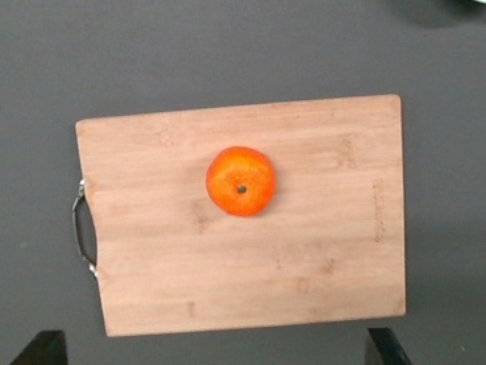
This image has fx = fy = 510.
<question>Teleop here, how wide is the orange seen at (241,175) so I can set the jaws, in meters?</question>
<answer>Roughly 0.064 m.</answer>
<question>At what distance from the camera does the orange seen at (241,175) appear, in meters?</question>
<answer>Roughly 0.473 m.</answer>
